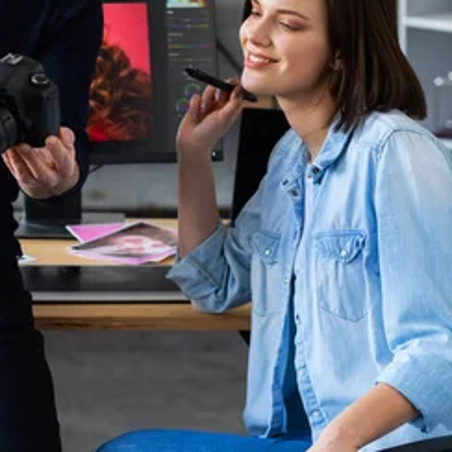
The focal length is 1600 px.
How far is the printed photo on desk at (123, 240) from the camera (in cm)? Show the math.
Edges: (71, 248), (176, 240)
True size ~ 18.0 cm
Size in pixels = sqrt((176 - 71)**2 + (248 - 240)**2) = 105 px
Distance from the camera = focal length * true size / size in pixels = 1600 * 18.0 / 105 = 274.3 cm
